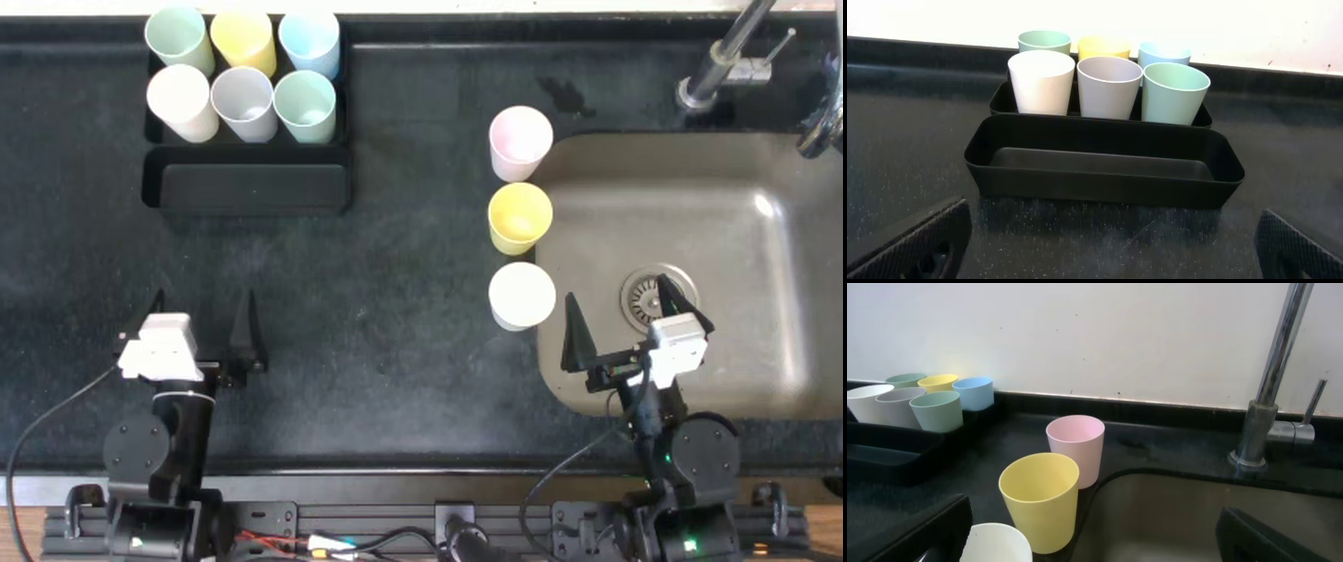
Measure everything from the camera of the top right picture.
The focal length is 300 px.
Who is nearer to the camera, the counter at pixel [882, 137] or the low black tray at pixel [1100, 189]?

The low black tray.

